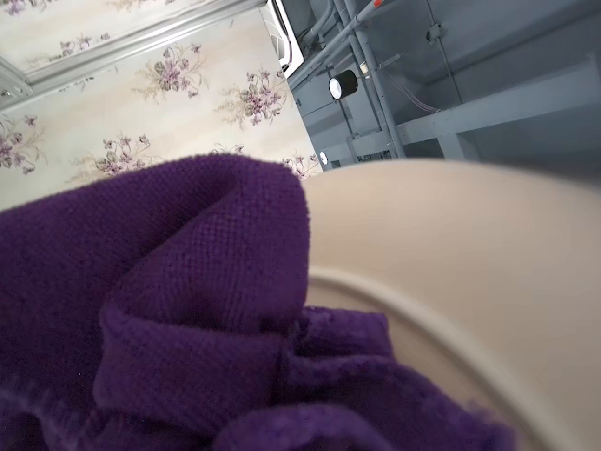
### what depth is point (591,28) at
78 inches

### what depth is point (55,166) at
23 inches

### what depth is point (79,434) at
2 inches

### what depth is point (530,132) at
92 inches

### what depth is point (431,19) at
107 inches

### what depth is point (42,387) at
2 inches

